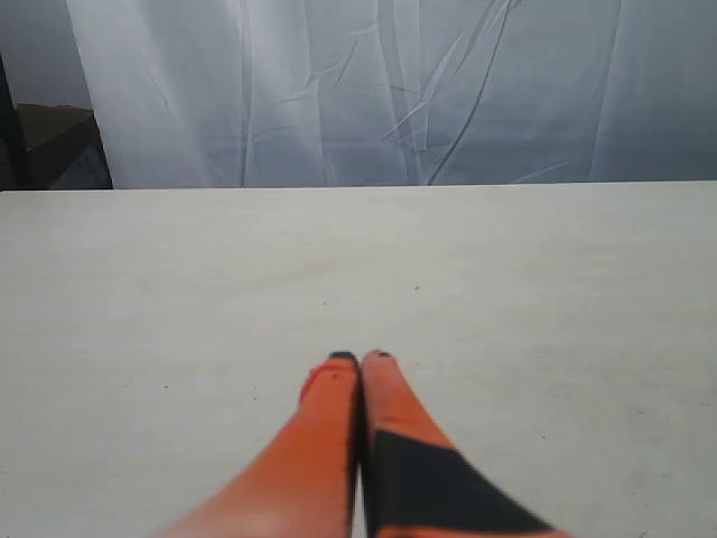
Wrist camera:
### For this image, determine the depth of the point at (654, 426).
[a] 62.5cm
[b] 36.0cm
[b] 36.0cm

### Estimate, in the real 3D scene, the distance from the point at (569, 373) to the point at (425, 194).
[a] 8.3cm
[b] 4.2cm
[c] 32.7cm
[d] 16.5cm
[c] 32.7cm

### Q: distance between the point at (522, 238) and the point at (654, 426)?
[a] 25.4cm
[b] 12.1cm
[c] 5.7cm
[a] 25.4cm

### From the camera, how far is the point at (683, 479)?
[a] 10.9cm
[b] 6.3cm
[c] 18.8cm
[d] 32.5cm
[d] 32.5cm

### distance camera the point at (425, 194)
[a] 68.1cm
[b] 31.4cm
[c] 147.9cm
[a] 68.1cm

